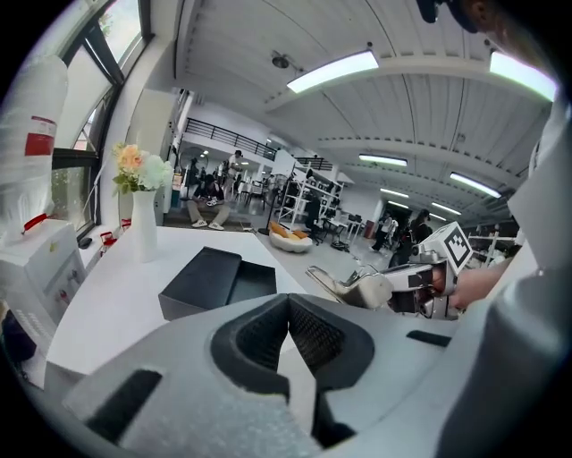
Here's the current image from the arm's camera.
Prompt: How distant is the surface at x=394, y=125 from the surface at x=376, y=194, in cm?
Response: 358

Prompt: In terms of depth, which comes first from the camera: the surface at x=376, y=194 or the surface at x=298, y=240?
Response: surface at x=298, y=240

Prompt: From the camera, how far is the surface at x=333, y=177, in cm?
Response: 473

Prompt: Compute the depth of the surface at x=255, y=202 in camera coordinates. I need it in cm.
Response: 473

